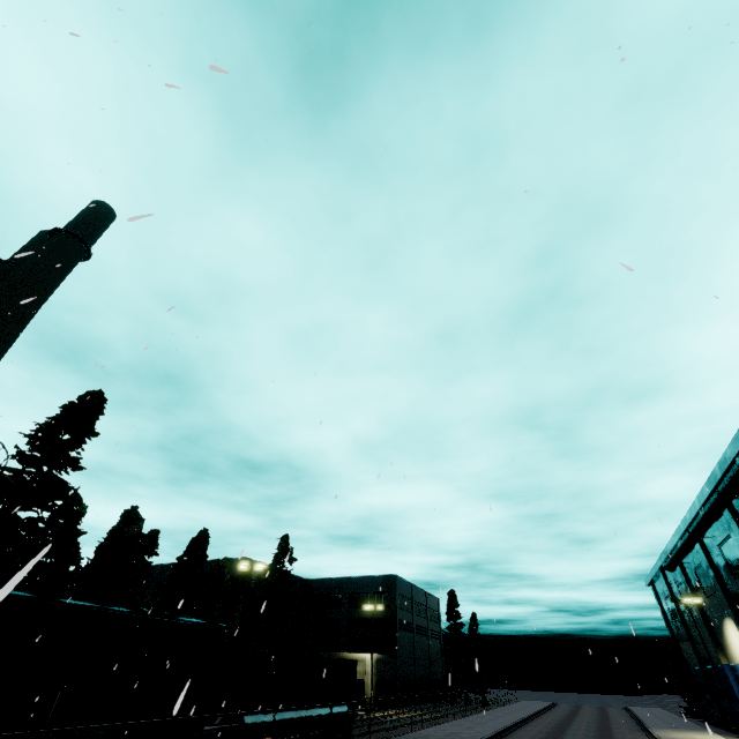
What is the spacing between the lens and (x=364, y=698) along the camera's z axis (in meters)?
40.6

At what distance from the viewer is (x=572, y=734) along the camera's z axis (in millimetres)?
32000

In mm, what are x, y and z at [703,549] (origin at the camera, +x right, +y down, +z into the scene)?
(31070, 16689, 34344)

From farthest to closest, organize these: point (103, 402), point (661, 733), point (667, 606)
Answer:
point (667, 606) > point (661, 733) > point (103, 402)

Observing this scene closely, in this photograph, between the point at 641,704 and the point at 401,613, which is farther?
the point at 641,704

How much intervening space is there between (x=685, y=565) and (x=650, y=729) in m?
16.2

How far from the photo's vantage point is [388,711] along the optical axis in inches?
1612

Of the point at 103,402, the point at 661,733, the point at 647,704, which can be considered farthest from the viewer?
the point at 647,704

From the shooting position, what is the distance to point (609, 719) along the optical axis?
45031mm

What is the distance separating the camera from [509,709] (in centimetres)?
5016

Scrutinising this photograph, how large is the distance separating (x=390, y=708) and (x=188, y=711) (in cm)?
4284

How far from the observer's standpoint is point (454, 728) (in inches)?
1225

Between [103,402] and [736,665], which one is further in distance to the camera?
[736,665]

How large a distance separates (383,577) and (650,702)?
6213 centimetres

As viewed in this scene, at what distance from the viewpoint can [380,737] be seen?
2562 cm

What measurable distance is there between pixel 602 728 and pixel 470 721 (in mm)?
13765

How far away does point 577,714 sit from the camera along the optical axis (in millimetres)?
50812

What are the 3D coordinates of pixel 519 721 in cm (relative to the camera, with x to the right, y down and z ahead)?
(1513, 3556, 3738)

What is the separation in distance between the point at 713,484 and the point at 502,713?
127ft

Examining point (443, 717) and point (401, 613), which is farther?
point (401, 613)

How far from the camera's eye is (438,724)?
1320 inches

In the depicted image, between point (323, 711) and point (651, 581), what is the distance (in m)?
56.4

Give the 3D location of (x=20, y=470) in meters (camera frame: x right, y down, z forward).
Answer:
(-19.62, 5.67, 20.75)
